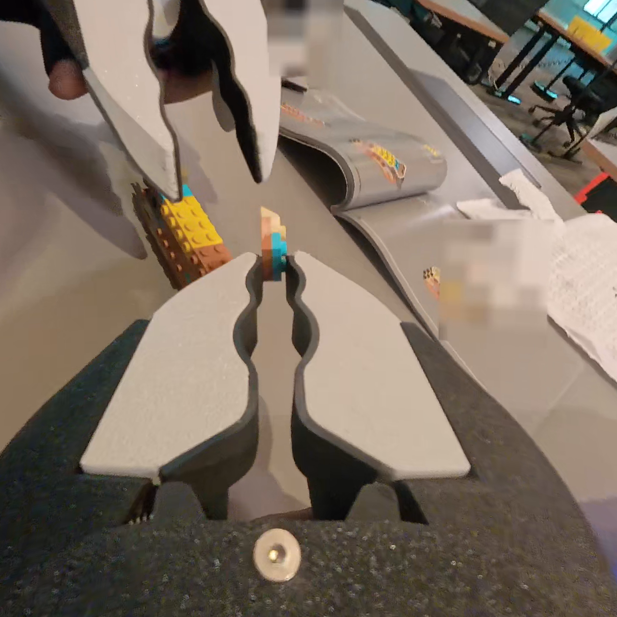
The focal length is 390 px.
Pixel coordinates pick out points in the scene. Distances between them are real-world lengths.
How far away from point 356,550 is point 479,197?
0.44 metres

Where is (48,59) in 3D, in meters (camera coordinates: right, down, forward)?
(-0.110, -0.105, 0.149)

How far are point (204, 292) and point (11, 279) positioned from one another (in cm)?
11.6

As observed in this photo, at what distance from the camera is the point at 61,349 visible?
0.505ft

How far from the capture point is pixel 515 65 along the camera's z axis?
4301 mm

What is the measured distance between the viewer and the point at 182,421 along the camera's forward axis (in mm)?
70

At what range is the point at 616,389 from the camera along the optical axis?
1.081 feet

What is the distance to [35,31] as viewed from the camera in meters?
0.26

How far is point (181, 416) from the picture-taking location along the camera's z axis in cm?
7.1

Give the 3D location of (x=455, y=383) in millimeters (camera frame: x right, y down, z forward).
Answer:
(29, 15, 84)

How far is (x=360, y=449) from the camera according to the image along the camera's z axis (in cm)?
6.9

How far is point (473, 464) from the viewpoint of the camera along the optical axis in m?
0.07

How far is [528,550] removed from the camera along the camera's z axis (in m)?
0.06

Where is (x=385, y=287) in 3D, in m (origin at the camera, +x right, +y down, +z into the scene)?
(0.050, -0.015, 0.271)

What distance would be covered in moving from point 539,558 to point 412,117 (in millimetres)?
511
